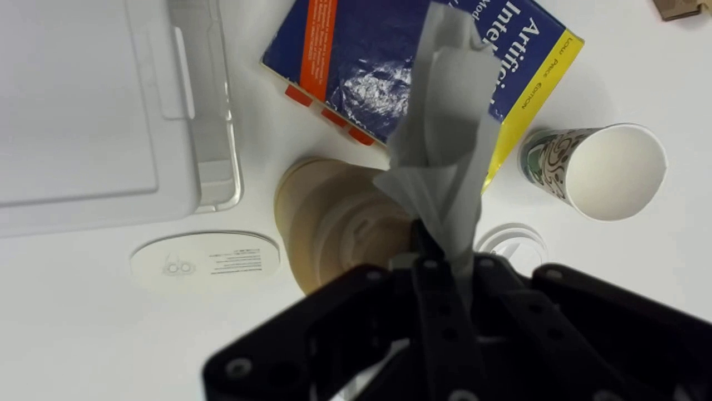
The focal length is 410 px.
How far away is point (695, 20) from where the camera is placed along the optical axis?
42.9 centimetres

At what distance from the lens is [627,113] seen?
446 mm

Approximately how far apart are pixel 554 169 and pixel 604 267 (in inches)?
8.22

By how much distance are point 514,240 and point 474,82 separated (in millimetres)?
343

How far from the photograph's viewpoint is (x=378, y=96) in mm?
371

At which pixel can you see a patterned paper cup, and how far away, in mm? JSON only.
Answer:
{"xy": [617, 173], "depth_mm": 355}

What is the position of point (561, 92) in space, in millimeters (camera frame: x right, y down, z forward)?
(214, -115, 433)

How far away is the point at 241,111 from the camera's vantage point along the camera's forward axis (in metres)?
0.399

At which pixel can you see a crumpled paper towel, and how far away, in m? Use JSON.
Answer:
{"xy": [444, 117], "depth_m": 0.146}

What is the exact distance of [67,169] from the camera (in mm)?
280

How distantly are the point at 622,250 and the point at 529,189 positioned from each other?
0.481 ft

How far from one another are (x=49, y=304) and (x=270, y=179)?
0.264 m

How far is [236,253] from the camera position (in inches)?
16.99

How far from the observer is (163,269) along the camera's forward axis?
0.427 meters

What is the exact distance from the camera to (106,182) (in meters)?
0.284

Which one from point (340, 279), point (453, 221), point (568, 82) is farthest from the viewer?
point (568, 82)

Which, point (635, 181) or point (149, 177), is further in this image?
point (635, 181)

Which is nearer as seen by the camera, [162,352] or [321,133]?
[321,133]

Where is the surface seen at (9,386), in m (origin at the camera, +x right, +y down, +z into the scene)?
(-0.378, 0.200, 0.442)
